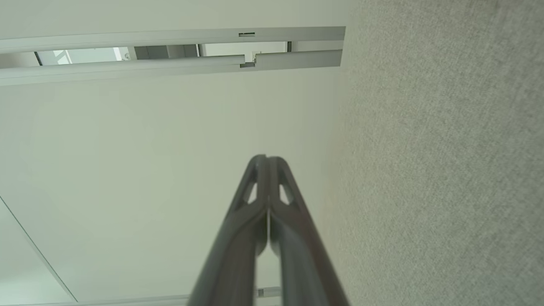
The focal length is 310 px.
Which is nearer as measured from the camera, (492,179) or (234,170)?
(492,179)

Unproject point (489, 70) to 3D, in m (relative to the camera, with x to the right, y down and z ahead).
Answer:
(0.112, -0.042, 0.158)

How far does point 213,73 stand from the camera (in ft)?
2.323

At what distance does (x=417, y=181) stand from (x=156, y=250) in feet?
3.340

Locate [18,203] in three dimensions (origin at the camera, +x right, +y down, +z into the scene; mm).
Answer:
(-760, 153, 874)

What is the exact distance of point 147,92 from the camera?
717mm

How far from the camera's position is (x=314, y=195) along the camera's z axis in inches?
38.40

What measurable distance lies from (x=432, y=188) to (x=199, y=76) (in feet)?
1.982

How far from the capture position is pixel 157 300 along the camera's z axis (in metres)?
1.234

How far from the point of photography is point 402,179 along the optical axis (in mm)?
249

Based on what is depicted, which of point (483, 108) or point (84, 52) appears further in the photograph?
point (84, 52)

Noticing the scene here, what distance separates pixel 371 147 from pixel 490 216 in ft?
0.468

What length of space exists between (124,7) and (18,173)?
58.0 centimetres

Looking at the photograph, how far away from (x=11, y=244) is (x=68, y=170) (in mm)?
438

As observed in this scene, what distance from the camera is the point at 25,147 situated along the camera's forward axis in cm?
76.5

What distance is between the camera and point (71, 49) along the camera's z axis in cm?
64.8

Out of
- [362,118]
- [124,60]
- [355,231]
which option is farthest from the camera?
[124,60]

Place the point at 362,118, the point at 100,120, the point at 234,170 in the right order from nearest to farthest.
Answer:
the point at 362,118, the point at 100,120, the point at 234,170

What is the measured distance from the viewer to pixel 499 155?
15.7cm

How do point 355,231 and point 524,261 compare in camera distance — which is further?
point 355,231

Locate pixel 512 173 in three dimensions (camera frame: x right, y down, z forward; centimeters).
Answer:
(11.6, 1.0, 15.1)

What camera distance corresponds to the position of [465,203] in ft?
0.602

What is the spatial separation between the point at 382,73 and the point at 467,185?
12.9 cm
